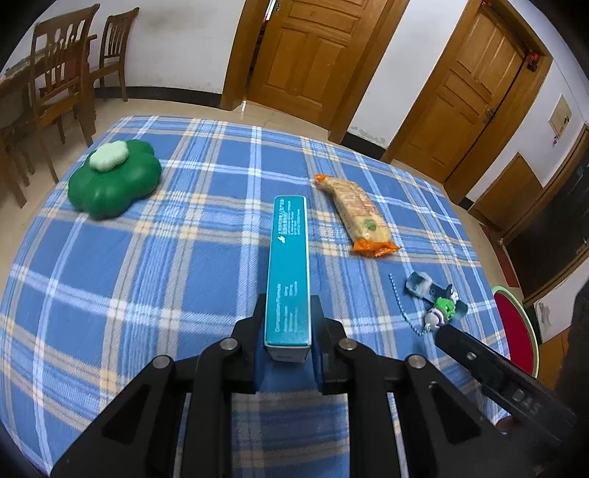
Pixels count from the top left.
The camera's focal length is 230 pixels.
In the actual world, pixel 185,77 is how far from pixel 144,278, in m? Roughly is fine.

I'd say 1.91 meters.

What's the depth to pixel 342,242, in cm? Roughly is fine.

Roughly 20 centimeters.

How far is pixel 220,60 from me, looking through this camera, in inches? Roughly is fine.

It's 46 inches away.

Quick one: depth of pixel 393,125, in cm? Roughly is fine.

Estimated at 141 centimeters.

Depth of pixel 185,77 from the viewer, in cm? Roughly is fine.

Estimated at 127 centimeters.

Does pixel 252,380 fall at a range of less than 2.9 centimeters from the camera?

No.

